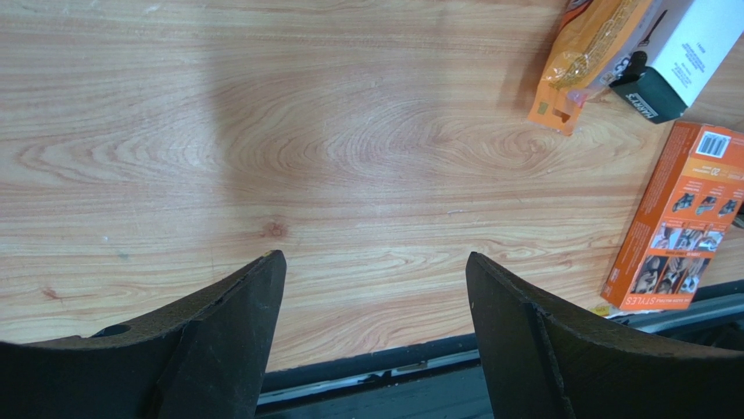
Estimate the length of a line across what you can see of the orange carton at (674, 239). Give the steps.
Real size ≈ 17.2 cm
Edge pixels: (644, 309), (723, 128)
Size in pixels = sqrt((723 - 644)^2 + (309 - 128)^2) = 197 px
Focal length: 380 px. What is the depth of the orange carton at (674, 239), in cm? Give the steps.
Distance = focal length * real size / size in pixels = 380 * 17.2 / 197 = 33.2 cm
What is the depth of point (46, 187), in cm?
19.9
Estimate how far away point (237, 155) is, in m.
0.223
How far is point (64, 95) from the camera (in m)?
0.187
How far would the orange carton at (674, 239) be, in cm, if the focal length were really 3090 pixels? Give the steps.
Distance = focal length * real size / size in pixels = 3090 * 17.2 / 197 = 269.8 cm
